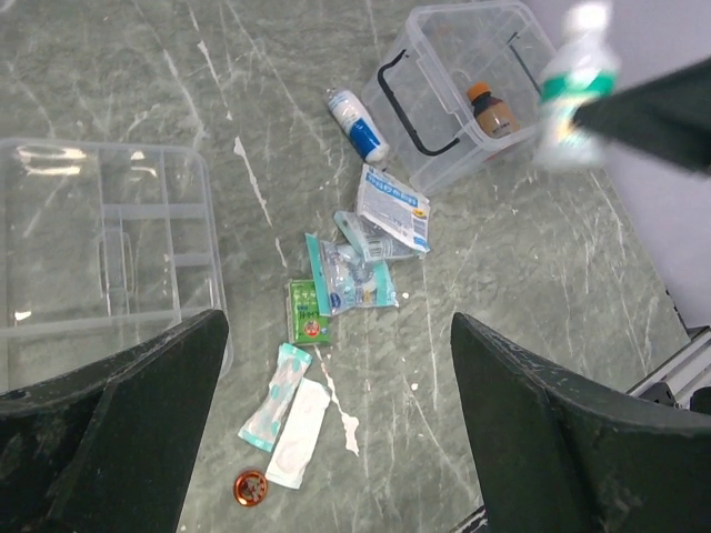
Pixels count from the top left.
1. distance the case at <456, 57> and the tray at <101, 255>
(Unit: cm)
51.0
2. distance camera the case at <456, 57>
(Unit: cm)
59.6
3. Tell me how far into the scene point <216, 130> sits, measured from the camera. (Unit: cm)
43.0
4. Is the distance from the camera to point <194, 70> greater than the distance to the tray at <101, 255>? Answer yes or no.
Yes
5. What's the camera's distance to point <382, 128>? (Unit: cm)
52.6
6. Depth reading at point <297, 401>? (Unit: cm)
37.7
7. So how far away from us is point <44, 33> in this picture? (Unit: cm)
38.5
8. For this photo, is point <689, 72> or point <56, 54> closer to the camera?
point <689, 72>
